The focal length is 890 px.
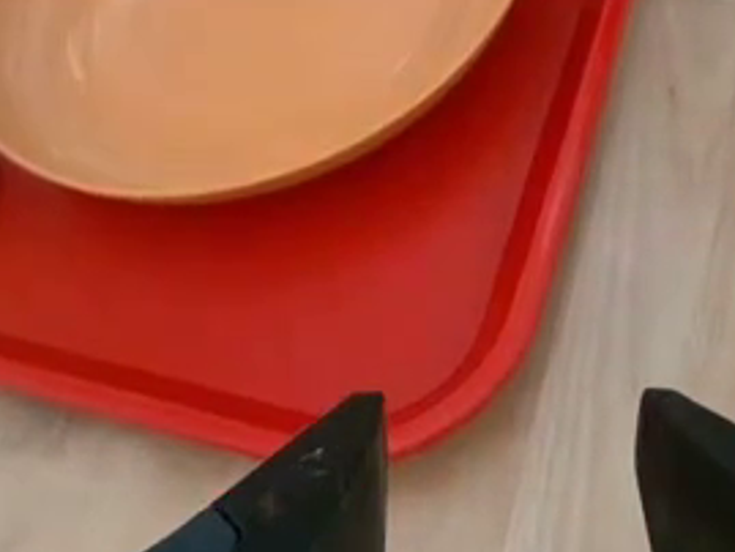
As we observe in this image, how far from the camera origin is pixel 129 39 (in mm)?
408

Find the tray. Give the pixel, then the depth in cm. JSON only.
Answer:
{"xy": [370, 310], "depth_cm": 31.4}

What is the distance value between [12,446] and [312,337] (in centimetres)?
11.5

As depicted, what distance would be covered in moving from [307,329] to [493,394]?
0.08m

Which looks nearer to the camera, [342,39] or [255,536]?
[255,536]

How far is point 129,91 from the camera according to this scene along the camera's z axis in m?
0.39

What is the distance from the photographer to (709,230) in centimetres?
29.8

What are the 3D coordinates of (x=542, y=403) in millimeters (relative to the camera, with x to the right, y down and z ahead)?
(57, 41, 283)

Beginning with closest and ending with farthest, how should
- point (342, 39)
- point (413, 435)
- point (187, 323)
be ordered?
point (413, 435) < point (187, 323) < point (342, 39)

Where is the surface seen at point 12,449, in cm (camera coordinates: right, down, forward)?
(-12.6, 6.2, 32.3)

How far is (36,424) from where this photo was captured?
32.6cm

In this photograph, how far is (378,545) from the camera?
3.72 inches

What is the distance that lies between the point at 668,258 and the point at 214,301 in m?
0.16

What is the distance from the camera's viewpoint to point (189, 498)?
29.8 cm

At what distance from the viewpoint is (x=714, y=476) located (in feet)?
0.26

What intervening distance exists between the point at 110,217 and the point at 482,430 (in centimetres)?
17.7

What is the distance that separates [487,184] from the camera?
1.074ft

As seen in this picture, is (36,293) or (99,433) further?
(36,293)
